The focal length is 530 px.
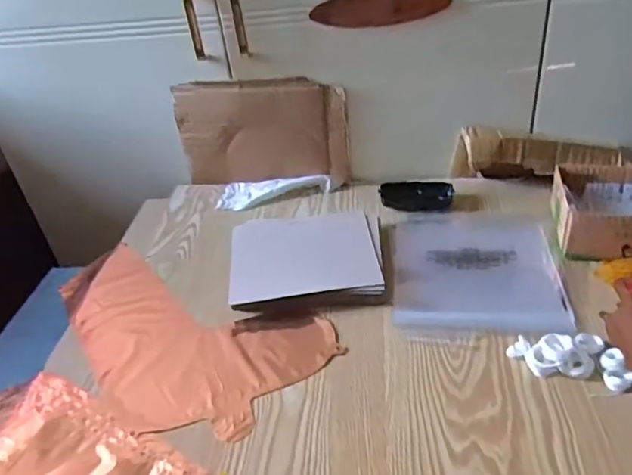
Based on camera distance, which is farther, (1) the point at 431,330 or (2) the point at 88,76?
(2) the point at 88,76

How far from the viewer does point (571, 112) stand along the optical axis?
1170 millimetres

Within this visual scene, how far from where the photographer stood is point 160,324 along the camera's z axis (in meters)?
0.677

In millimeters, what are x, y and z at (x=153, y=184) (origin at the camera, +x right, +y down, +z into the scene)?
(-350, -113, 1139)

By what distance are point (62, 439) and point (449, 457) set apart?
388 mm

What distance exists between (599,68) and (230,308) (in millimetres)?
923

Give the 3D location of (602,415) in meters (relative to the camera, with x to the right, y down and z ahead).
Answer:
(0.274, 0.170, 0.506)

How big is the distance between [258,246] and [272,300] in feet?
0.321

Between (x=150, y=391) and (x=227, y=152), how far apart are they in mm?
453

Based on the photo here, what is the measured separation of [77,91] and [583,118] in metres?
1.058

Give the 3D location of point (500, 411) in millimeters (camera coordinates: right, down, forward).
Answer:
(180, 170, 518)

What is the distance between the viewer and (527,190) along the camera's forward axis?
0.808 metres

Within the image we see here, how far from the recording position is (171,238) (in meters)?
0.830

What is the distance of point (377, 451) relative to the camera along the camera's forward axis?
499 millimetres

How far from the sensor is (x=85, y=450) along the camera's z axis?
1.744 feet

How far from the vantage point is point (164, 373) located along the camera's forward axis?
60.4 cm

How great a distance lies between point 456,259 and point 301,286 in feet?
0.694

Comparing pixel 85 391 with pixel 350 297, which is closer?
pixel 85 391

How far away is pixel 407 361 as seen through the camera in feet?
1.910

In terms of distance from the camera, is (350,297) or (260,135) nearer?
(350,297)

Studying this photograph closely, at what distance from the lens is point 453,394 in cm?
54.1

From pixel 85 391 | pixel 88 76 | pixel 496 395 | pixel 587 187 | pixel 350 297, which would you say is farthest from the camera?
pixel 88 76

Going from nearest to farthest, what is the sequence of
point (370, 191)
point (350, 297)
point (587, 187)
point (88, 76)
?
point (350, 297) < point (587, 187) < point (370, 191) < point (88, 76)
